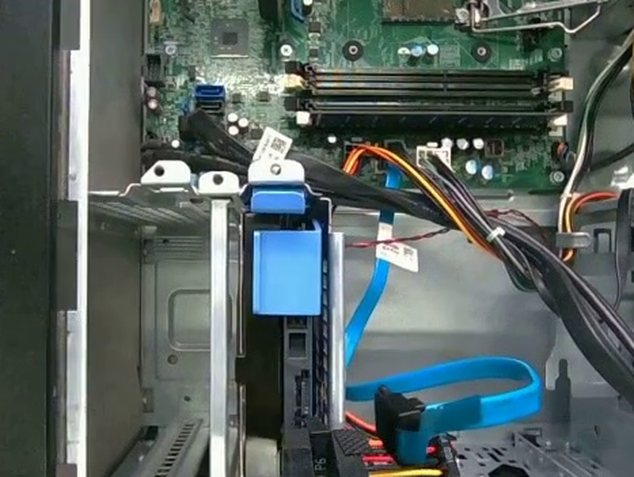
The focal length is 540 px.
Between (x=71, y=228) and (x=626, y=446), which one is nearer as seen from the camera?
(x=71, y=228)

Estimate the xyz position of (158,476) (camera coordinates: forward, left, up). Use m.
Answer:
(0.222, 0.067, -0.101)

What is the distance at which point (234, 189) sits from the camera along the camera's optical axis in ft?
0.548

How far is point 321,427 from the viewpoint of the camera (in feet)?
0.550

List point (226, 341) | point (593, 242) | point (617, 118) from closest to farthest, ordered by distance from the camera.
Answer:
point (226, 341) < point (593, 242) < point (617, 118)

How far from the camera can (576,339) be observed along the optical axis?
0.715 ft

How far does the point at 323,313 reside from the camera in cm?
17.8

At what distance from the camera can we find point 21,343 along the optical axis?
0.477 ft

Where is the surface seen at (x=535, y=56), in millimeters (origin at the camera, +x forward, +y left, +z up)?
(321, -127, 106)

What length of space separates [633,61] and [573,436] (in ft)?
0.700

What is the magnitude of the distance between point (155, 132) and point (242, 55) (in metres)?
0.067

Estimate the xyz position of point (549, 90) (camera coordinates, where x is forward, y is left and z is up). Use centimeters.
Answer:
(30.8, -12.9, 8.3)

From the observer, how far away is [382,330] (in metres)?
0.328

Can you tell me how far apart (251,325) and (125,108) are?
0.150 m

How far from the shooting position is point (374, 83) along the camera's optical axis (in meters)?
0.307

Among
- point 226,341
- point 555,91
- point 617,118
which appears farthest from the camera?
point 617,118

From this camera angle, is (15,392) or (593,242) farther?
(593,242)

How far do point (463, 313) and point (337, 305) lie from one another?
0.176 metres

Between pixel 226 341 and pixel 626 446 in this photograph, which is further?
pixel 626 446

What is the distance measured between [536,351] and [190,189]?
25.4 cm

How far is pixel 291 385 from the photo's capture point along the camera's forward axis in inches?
6.72

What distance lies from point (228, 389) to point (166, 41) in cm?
22.0

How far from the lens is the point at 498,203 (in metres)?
0.323
